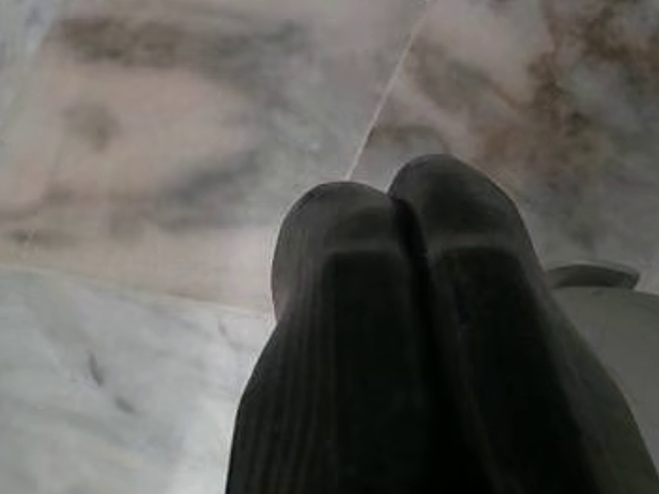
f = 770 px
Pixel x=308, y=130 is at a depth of 647 millimetres.
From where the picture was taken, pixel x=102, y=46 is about 672 millimetres away.
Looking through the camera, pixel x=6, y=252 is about 683 millimetres away.
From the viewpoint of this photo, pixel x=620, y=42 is 624 millimetres away.
